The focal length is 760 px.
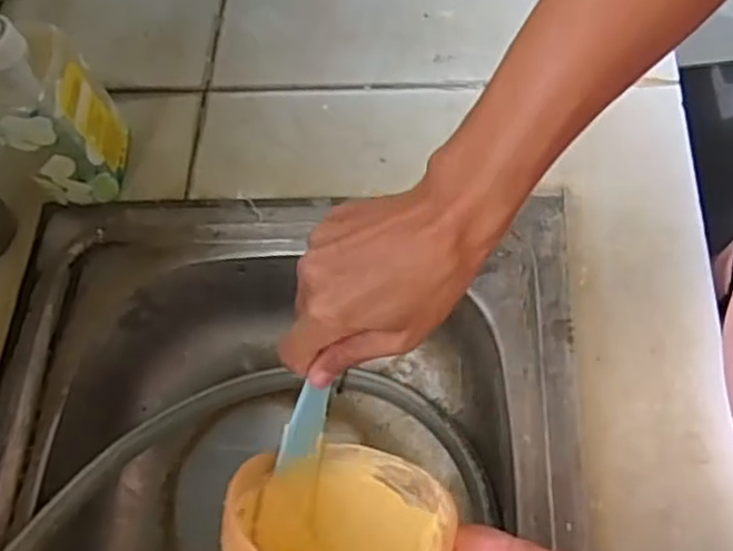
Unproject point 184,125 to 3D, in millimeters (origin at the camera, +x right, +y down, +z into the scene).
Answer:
(-149, -127, 640)

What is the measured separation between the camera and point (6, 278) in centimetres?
60.7

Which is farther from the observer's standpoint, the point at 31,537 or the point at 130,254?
the point at 130,254

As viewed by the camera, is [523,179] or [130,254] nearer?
[523,179]

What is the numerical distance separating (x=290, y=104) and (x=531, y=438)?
33.2 centimetres

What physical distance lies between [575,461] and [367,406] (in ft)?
0.670

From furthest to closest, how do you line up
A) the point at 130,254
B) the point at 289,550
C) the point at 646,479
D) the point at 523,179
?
the point at 130,254
the point at 646,479
the point at 289,550
the point at 523,179

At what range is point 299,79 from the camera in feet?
2.112

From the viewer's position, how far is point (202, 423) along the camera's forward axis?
2.141 feet

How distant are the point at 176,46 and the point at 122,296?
23.5cm

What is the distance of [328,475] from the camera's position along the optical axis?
447 millimetres

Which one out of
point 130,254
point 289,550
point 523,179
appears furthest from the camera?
point 130,254

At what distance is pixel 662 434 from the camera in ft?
1.619

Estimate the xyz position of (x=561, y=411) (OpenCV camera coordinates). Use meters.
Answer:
(0.133, 0.090, 0.506)

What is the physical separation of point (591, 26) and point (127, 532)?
20.14 inches

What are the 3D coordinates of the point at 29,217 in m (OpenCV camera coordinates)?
(-0.259, -0.048, 0.615)

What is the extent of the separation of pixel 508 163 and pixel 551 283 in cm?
20.1

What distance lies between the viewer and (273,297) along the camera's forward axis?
63.7cm

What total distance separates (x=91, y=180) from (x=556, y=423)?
0.379m

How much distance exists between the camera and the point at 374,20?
2.168ft

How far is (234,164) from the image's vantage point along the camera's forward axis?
0.617 metres

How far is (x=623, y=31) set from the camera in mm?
331

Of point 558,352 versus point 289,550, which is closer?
point 289,550
